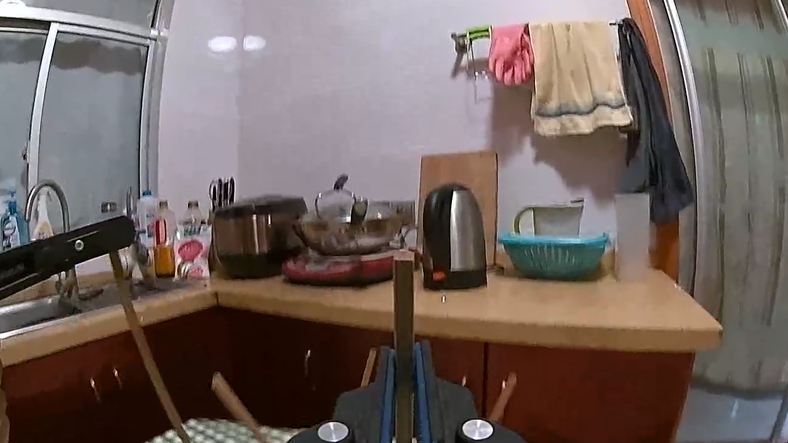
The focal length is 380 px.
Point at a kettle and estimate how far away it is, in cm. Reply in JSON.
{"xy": [452, 227], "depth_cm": 79.6}
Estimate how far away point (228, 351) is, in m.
0.968
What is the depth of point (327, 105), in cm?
137.4
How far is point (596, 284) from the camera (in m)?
0.787
